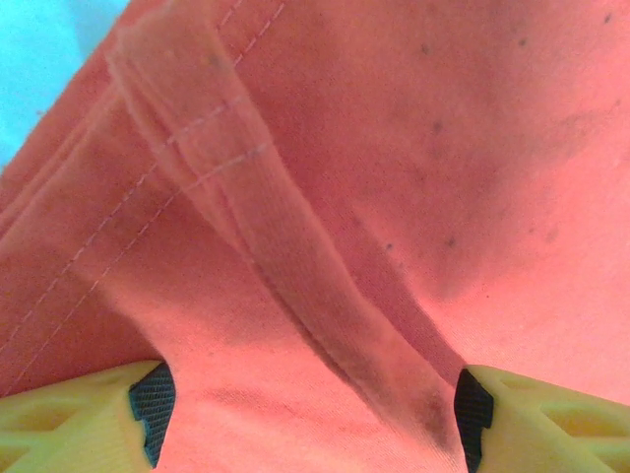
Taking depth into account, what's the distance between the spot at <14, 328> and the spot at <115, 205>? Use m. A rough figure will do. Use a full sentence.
Measured in 3D, the distance from the spot at <14, 328> to the spot at <115, 205> is 0.03 m.
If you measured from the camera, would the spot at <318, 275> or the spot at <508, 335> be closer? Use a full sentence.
From the camera's viewpoint, the closer of the spot at <318, 275> and the spot at <508, 335> is the spot at <318, 275>.
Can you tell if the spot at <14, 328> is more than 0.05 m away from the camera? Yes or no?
yes
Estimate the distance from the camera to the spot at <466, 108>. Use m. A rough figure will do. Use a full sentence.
The spot at <466, 108> has a depth from the camera of 0.09 m.
